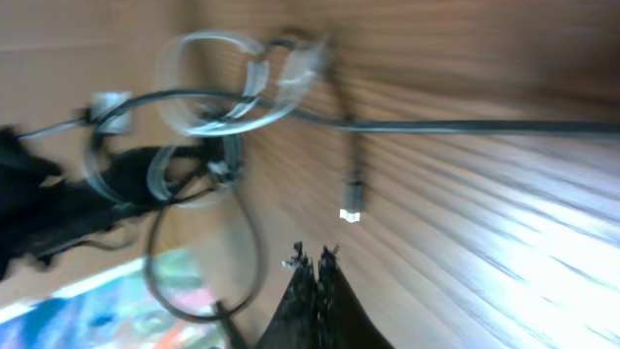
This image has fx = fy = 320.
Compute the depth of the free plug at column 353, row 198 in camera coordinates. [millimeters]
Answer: It's 184 millimetres away.
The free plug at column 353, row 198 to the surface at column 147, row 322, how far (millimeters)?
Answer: I'd say 1110 millimetres.
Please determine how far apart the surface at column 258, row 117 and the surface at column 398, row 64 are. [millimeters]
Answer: About 144 millimetres, straight-line.
